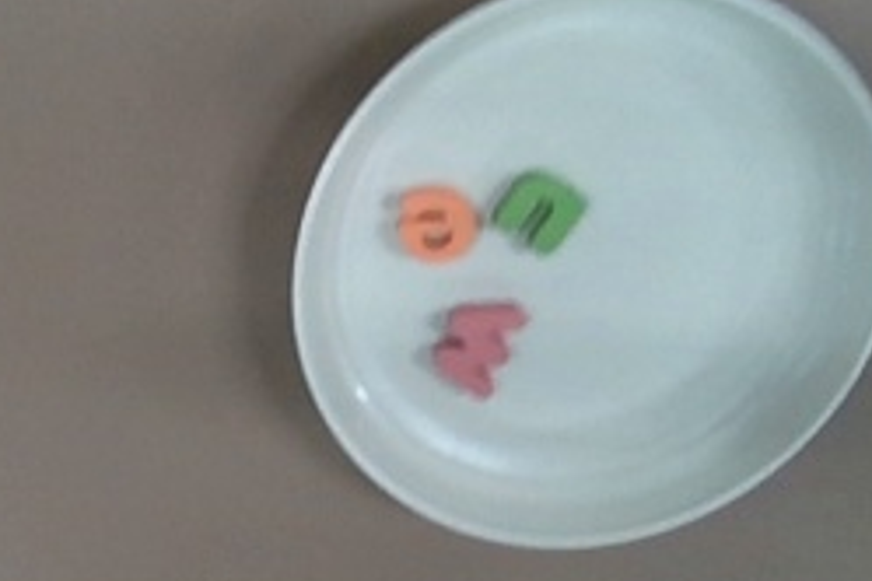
<question>Is the breadth of the plate located at 695,264 smaller than 50 centimeters?</question>
<answer>yes</answer>
